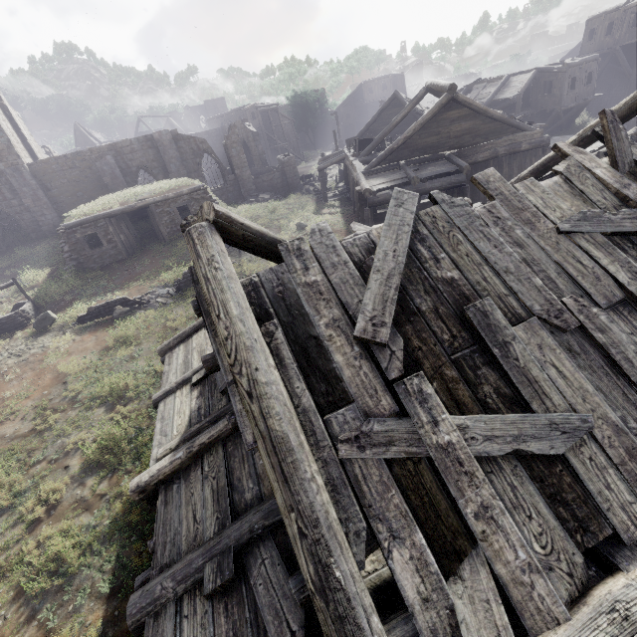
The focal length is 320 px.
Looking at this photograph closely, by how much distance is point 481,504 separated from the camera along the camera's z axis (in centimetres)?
291

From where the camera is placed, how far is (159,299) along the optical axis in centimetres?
1609

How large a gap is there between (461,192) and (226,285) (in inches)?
578

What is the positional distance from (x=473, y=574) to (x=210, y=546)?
301cm

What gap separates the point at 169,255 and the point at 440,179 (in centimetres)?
1577

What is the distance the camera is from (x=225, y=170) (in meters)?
28.4

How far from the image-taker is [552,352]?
11.7ft

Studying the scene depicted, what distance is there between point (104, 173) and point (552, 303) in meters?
29.8

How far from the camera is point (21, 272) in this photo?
61.8 feet

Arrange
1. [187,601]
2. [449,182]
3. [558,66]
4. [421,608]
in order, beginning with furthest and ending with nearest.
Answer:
[558,66]
[449,182]
[187,601]
[421,608]

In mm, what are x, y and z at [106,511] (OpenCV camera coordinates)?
(-5442, 4956, 8195)

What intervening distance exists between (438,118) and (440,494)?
56.4 ft

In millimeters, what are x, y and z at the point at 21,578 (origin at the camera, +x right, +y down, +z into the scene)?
(-6490, 5685, 6957)

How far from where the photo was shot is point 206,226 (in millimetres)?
4074

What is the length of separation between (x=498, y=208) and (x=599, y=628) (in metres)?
4.50

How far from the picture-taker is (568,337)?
3.67 meters

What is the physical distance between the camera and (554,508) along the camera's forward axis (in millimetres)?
2949

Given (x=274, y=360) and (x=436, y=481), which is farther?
(x=274, y=360)

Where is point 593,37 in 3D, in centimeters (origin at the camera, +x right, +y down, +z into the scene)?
(2669, -2727, 3089)

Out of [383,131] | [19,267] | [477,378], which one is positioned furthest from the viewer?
[19,267]

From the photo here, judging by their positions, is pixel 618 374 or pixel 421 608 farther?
pixel 618 374

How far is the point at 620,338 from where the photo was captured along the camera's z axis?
362 centimetres

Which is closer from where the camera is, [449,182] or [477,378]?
[477,378]
